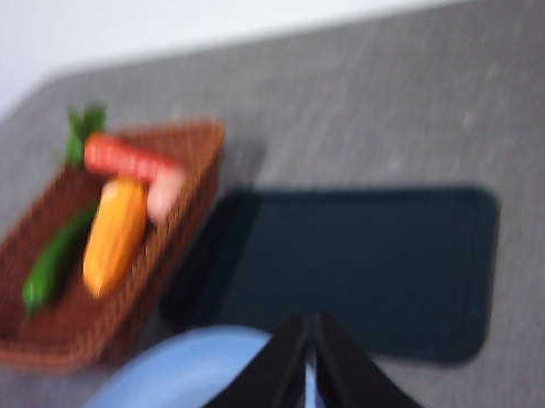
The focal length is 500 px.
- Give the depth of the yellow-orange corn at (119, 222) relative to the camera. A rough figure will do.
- 468 millimeters.
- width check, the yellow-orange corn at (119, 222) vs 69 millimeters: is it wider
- No.
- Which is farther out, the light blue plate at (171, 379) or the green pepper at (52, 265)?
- The green pepper.
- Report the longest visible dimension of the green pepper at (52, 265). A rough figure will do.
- 123 millimeters.
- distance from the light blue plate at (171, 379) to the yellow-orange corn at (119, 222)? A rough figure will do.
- 165 millimeters.
